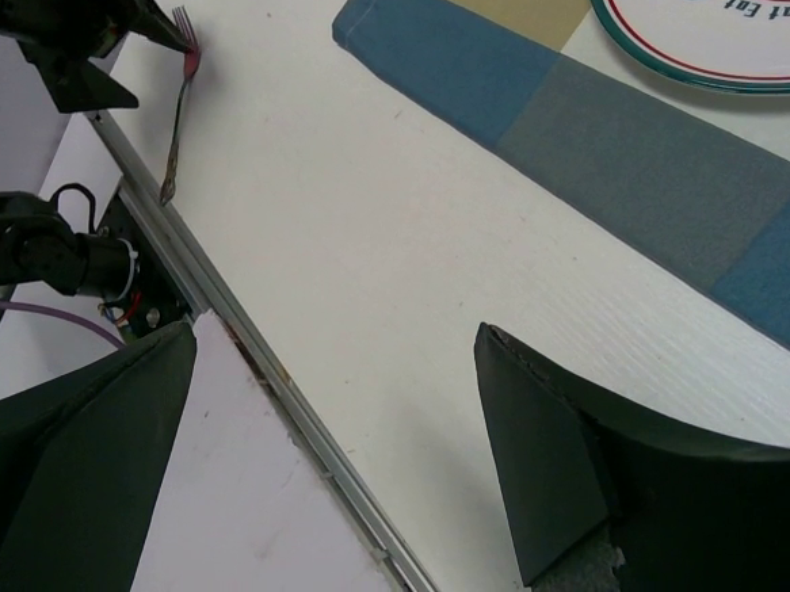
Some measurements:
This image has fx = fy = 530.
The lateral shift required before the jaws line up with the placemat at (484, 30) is 8.6 centimetres right.
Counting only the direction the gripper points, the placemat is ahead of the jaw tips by 25.4 centimetres.
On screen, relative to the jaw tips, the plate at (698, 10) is higher.
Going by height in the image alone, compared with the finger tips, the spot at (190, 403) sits lower.
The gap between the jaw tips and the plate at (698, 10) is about 25.6 centimetres.
